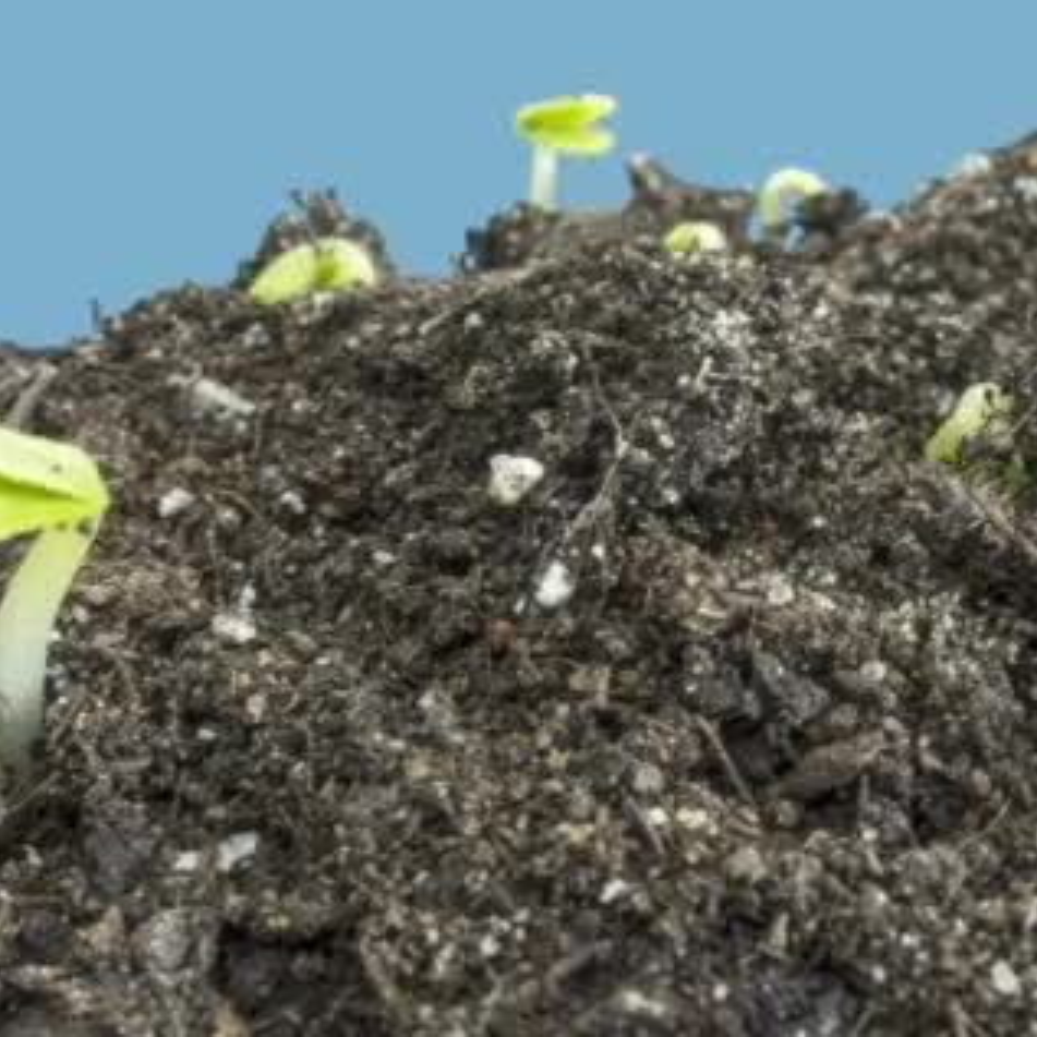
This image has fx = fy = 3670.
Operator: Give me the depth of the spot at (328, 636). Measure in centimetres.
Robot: 23.1 cm
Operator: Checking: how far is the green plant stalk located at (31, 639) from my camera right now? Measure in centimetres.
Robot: 22.0 cm
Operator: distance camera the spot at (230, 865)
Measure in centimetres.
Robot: 21.7 cm
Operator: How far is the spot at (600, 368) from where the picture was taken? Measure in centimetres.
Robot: 23.8 cm
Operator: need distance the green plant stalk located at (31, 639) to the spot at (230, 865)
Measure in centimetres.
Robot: 1.8 cm
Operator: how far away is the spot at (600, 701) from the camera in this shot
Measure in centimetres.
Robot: 22.1 cm
